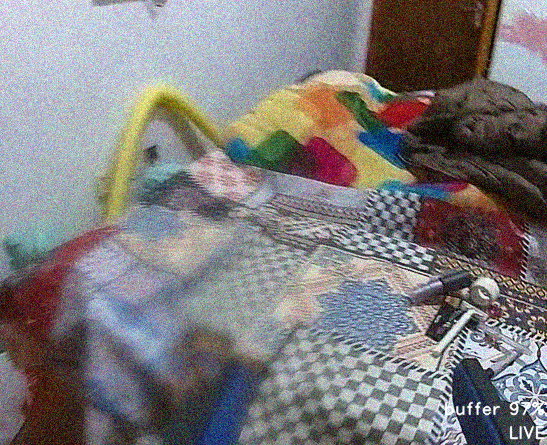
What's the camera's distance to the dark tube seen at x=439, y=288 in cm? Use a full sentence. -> The depth of the dark tube seen at x=439, y=288 is 47.9 centimeters.
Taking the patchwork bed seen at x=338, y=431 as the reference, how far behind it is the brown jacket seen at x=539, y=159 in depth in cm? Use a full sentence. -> The additional distance from the camera to the brown jacket seen at x=539, y=159, beyond the patchwork bed seen at x=338, y=431, is 20.9 centimeters.
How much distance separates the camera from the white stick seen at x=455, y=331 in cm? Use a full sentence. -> The white stick seen at x=455, y=331 lies at roughly 42.6 centimeters from the camera.
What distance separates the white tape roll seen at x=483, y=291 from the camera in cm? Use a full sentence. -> The white tape roll seen at x=483, y=291 appears at a camera distance of 46.7 centimeters.
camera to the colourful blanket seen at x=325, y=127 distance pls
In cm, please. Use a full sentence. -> Looking through the camera, the colourful blanket seen at x=325, y=127 is about 88.7 centimeters away.
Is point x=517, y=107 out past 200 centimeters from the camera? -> no
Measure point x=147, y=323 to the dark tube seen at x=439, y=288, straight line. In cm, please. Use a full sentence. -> From point x=147, y=323 to the dark tube seen at x=439, y=288 it is 37.0 centimeters.
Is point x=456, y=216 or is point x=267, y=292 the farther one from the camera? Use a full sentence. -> Of point x=456, y=216 and point x=267, y=292, the camera is farther from point x=456, y=216.
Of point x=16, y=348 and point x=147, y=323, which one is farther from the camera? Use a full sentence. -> Between point x=16, y=348 and point x=147, y=323, the one that lies farther from the camera is point x=16, y=348.
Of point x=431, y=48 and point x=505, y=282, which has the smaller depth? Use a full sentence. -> In the depth comparison of point x=431, y=48 and point x=505, y=282, the closer one is point x=505, y=282.
